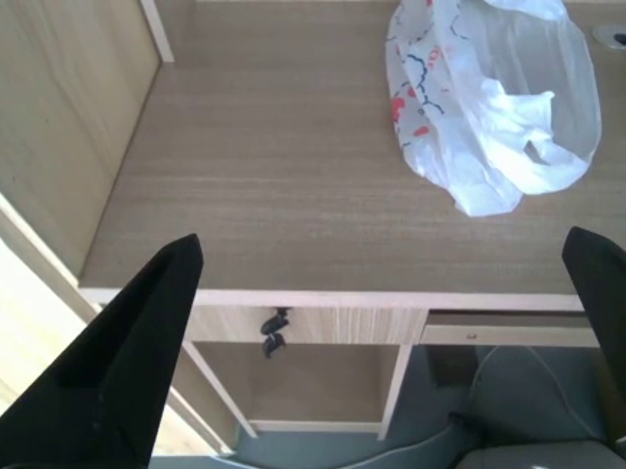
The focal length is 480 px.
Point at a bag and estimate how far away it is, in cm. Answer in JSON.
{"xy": [456, 91], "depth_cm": 39.3}
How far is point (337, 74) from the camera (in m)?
0.569
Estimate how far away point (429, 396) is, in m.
1.050
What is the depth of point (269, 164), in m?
0.484
